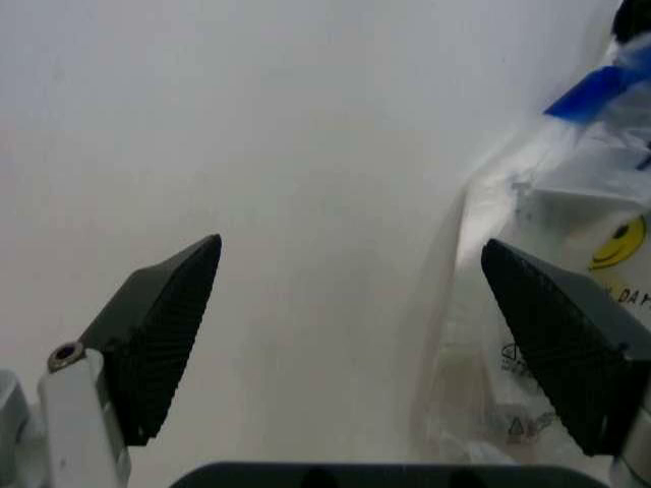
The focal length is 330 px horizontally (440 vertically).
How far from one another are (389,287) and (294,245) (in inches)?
4.82

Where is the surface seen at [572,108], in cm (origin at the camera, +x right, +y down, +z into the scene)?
(26.2, -11.0, 34.9)

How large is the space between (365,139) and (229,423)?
324 millimetres

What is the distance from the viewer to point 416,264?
1.328ft

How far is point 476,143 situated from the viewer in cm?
37.9

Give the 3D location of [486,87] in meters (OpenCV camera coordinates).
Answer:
(0.181, -0.133, 0.367)

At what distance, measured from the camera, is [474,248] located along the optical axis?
0.357 metres

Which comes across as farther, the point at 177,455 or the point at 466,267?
the point at 177,455

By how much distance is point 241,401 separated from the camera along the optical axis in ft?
1.419

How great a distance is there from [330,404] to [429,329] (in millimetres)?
149

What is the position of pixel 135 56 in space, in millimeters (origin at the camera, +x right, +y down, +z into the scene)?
(-196, -149, 343)

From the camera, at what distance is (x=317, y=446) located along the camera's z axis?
1.486ft

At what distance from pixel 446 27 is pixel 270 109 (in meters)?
0.200

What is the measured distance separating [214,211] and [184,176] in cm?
4.3

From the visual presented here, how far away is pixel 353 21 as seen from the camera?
0.347m

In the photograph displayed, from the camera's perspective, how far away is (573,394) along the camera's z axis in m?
0.086

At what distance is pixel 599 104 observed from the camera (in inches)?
13.53

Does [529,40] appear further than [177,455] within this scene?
No

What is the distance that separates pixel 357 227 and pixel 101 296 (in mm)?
313

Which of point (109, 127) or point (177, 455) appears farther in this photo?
point (177, 455)

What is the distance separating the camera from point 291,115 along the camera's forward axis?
36.3 centimetres
